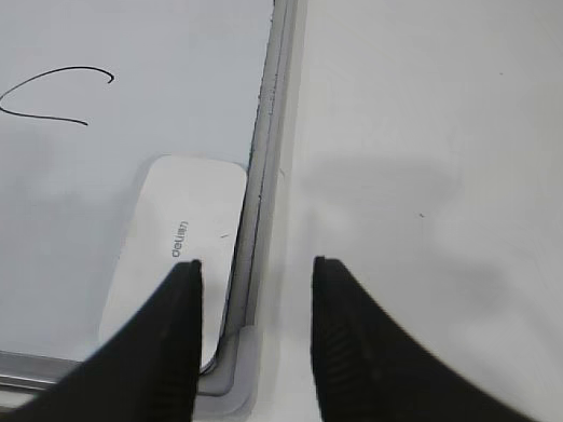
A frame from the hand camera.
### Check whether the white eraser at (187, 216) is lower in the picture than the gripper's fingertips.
nope

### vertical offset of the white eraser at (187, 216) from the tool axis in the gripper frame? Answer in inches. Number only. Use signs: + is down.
2.9

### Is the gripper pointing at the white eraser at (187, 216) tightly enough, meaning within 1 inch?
nope

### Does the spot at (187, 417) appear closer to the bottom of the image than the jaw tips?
yep

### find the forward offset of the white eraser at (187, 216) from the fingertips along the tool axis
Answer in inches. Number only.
6.9

